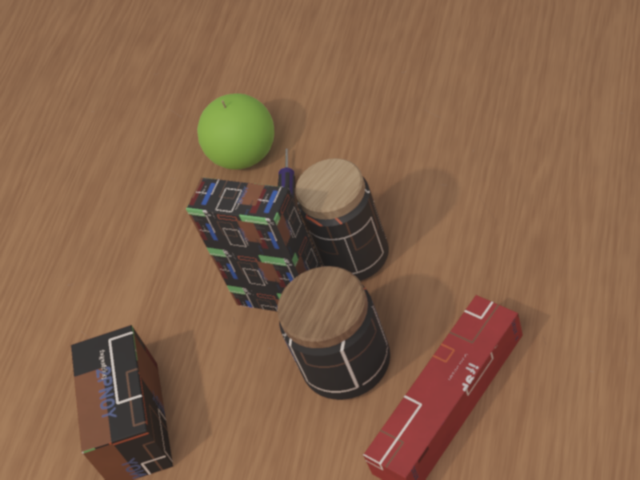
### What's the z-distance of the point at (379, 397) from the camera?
113.6 centimeters

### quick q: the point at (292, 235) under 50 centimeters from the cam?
No

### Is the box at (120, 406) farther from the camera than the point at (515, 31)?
No

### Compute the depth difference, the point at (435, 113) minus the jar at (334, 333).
27.2 centimeters

